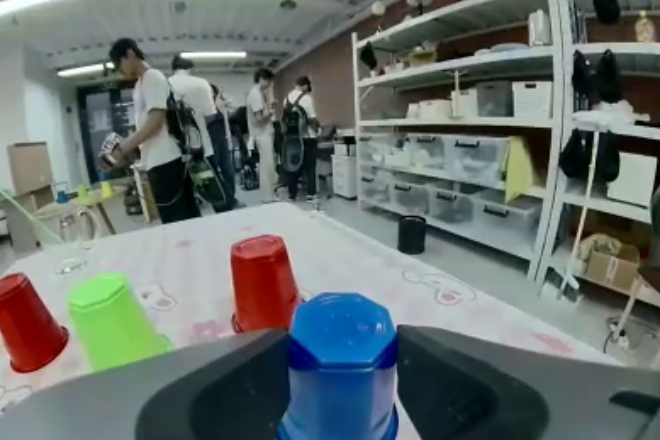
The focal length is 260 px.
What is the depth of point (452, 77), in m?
2.007
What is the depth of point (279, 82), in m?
5.929
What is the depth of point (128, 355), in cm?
13.9
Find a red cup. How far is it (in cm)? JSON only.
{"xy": [263, 281], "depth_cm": 19.7}
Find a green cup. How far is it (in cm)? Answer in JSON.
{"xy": [112, 327], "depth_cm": 13.4}
